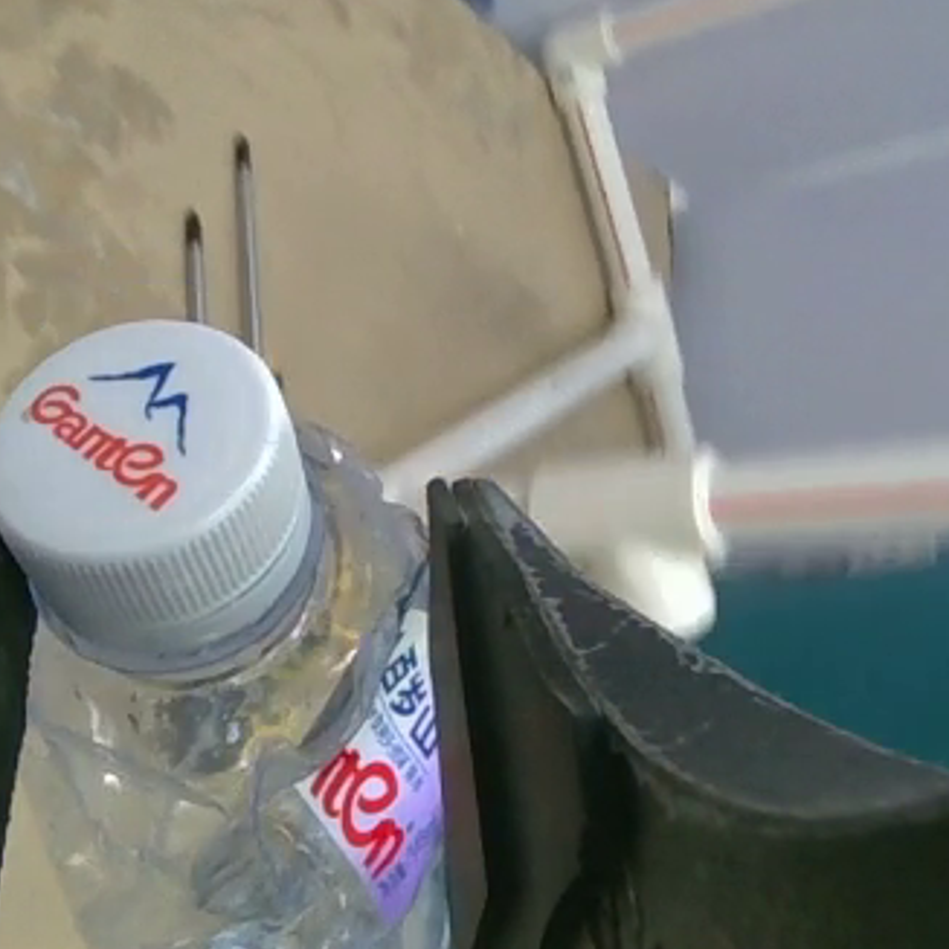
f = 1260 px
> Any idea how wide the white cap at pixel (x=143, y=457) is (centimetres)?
2.9 centimetres
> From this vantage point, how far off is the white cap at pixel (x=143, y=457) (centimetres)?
11.9 centimetres
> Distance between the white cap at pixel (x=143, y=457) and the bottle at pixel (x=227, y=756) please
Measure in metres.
0.040 metres
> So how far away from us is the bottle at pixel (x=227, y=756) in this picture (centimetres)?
13.7 centimetres
